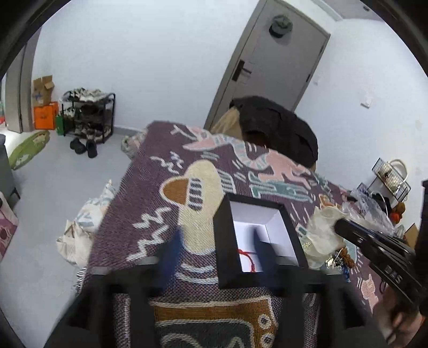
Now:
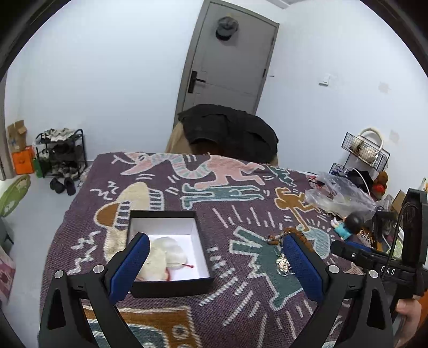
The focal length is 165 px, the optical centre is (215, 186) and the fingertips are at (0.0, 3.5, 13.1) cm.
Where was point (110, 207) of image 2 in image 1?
[178, 182]
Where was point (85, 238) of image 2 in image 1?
[151, 214]
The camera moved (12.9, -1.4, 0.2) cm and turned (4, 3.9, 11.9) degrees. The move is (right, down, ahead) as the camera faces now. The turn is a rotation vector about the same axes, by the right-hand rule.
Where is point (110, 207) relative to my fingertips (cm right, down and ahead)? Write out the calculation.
In image 1: (178, 182)
Lens distortion: too large to triangulate
Depth ≈ 28.2 cm
Right of the camera ≈ -21.2 cm
Down from the camera ≈ 4.3 cm
Offset = (right, down, depth) − fingertips = (-21.2, 4.3, 28.2) − (0.0, 3.5, 13.1) = (-21.2, 0.8, 15.1) cm
Is that point where the fingertips would close? no
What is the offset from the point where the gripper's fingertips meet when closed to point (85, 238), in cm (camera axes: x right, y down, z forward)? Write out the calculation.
In image 1: (151, 214)
Lens distortion: too large to triangulate
Depth ≈ 20.6 cm
Right of the camera ≈ -22.3 cm
Down from the camera ≈ 8.9 cm
Offset = (right, down, depth) − fingertips = (-22.3, 8.9, 20.6) − (0.0, 3.5, 13.1) = (-22.3, 5.4, 7.5) cm
Is that point where the fingertips would close? no
